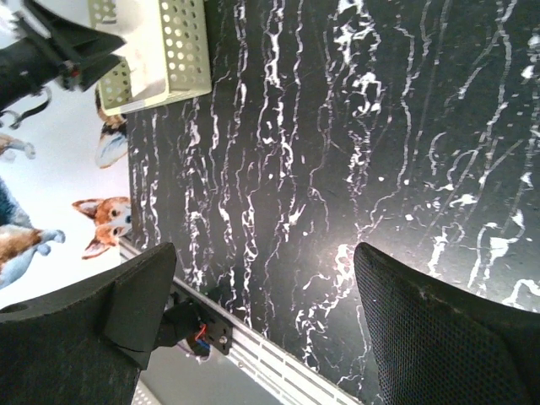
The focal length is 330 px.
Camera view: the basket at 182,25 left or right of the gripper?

Left

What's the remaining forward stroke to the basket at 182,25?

0.393 metres

